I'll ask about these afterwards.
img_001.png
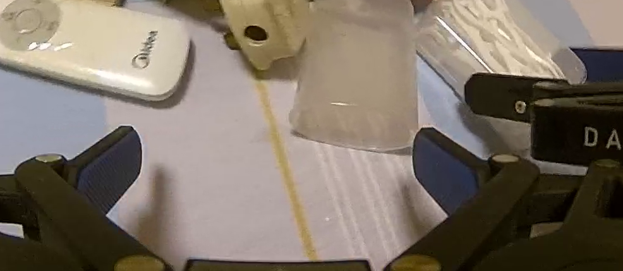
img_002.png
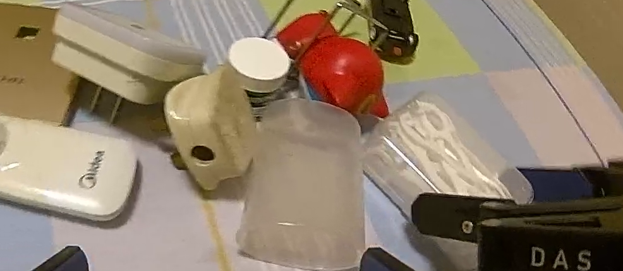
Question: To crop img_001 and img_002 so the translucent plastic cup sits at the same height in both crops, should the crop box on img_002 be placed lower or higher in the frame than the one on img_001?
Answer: lower

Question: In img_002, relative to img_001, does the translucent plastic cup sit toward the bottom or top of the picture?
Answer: bottom

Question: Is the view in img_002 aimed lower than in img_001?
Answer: no

